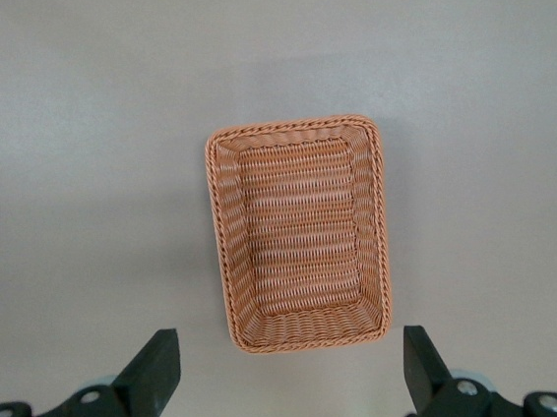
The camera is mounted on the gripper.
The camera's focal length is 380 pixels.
tool tip to the basket at (296, 186), distance please
439 mm

